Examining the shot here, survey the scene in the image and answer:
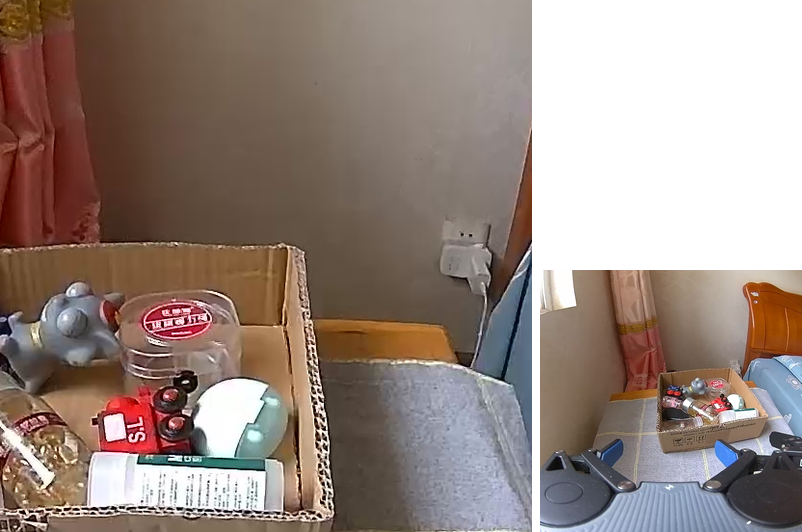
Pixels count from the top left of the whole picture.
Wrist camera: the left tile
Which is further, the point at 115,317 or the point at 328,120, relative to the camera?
the point at 328,120

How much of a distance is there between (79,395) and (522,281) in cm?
81.6

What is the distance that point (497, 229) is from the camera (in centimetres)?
127.5

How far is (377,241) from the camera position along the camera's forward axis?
4.226ft

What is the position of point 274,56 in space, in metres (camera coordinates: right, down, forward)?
(0.016, -0.342, 1.131)

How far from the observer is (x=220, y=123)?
118.1cm

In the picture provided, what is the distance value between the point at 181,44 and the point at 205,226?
329mm

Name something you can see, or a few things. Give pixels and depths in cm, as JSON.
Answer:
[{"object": "pale mint egg-shaped case", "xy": [246, 415], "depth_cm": 37.5}, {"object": "white green-labelled bottle", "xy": [191, 484], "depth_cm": 28.6}, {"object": "red toy train", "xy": [144, 423], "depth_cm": 36.1}]

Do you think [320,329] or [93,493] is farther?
[320,329]

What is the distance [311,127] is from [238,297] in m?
0.739

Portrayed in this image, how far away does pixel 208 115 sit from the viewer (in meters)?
1.175

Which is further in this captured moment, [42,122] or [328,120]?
[328,120]

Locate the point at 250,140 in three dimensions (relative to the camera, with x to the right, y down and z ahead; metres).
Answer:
(-0.025, -0.213, 1.198)

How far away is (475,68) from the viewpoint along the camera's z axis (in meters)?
1.139

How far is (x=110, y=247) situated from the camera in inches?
19.03

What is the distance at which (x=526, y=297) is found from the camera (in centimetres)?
105.5

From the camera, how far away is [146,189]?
1.230 metres

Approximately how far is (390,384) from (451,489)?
0.327 ft
